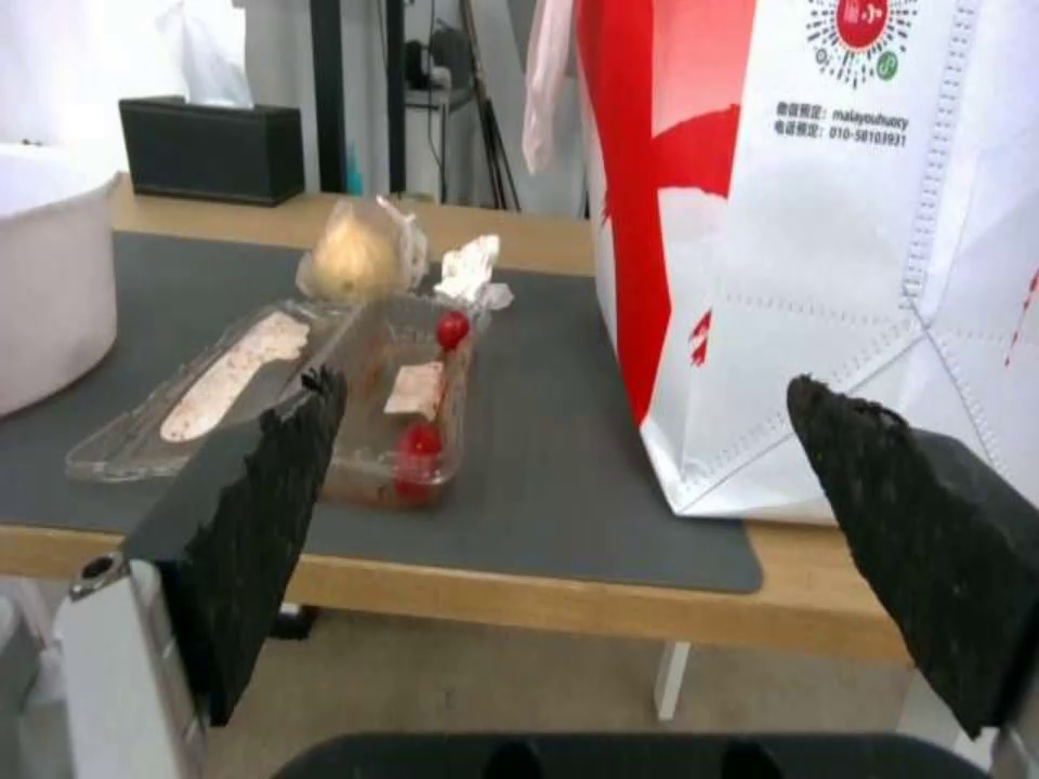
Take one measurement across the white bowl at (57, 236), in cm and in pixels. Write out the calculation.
Physical size: about 17.3 cm
Edges: (57, 150), (57, 388)
Apparent size = 388 - 150 = 238 px
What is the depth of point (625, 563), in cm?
27.3
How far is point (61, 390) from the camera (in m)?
0.37
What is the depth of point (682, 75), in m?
0.26
